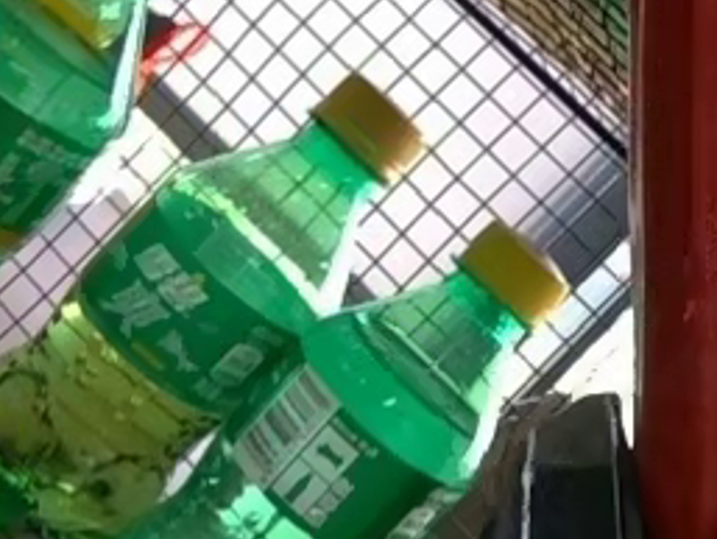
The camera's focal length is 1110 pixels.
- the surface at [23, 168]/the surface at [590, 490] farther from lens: The surface at [23, 168]
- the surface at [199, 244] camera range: 300 millimeters
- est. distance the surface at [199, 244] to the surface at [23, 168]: 45 millimeters
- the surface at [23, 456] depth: 313 millimeters
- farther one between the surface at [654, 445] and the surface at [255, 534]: The surface at [255, 534]
